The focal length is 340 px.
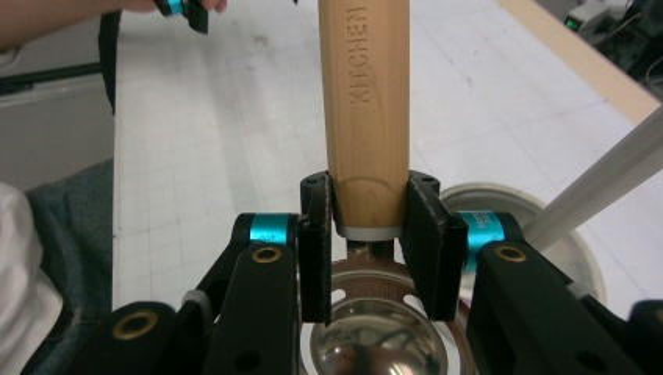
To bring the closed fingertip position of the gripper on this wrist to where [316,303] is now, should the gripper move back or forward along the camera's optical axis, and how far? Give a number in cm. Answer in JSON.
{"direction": "back", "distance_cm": 3.4}

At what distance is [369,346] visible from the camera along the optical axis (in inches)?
4.25

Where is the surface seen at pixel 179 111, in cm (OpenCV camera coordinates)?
(-15.6, -7.8, 34.8)

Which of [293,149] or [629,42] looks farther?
[629,42]

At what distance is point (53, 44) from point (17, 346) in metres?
1.573

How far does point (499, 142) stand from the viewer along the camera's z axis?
33.0 centimetres

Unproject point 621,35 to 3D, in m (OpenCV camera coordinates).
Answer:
(1.167, -0.611, 1.358)

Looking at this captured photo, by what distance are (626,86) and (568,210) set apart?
0.315 m

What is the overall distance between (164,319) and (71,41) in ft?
5.892

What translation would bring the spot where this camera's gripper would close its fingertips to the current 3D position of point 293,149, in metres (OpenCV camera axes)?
(-0.045, -0.042, 0.210)

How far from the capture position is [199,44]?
16.24 inches

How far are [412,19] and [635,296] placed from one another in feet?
1.253

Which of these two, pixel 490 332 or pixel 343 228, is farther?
pixel 343 228

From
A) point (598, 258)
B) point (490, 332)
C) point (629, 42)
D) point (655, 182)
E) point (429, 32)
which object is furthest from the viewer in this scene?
point (629, 42)

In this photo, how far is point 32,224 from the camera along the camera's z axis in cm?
32.4

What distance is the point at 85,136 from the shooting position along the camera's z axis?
3.789 ft

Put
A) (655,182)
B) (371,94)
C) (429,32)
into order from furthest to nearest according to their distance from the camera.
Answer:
(429,32), (655,182), (371,94)

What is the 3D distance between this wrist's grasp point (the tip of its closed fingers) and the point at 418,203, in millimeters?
27

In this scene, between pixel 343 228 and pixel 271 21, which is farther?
pixel 271 21

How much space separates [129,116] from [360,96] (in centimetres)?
33.2

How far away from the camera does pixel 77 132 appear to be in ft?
3.821

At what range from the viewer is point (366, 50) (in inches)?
3.61

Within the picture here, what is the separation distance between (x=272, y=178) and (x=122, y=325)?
0.253 metres

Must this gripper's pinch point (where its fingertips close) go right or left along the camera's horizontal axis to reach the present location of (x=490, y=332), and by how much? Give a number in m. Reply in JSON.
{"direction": "right", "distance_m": 0.022}

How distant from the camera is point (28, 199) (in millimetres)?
353

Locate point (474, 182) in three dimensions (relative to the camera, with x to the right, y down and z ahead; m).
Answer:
(0.128, -0.005, 0.303)

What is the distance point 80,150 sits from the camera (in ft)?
3.679
